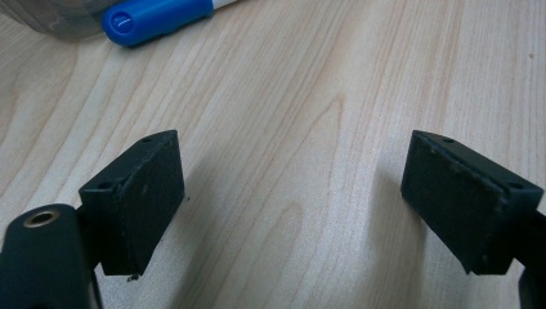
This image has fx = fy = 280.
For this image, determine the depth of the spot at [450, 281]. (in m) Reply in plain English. The depth is 0.089 meters.
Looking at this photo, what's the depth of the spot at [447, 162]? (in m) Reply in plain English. Roughly 0.067 meters.
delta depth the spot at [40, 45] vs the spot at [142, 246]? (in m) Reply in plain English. The gap is 0.066 meters.
